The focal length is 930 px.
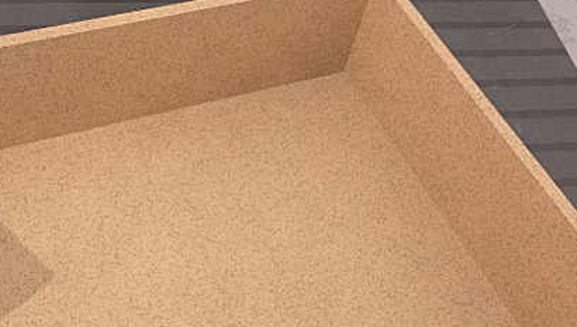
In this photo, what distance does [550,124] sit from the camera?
1.846ft

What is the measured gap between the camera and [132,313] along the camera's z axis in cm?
42.2

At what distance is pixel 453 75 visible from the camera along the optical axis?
46.0 centimetres

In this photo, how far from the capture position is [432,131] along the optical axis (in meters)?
0.487

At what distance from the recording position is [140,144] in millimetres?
485

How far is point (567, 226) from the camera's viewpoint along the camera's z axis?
0.416 metres

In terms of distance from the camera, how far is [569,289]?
425mm

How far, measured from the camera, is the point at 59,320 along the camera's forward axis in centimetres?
41.1

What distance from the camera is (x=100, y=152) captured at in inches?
18.73
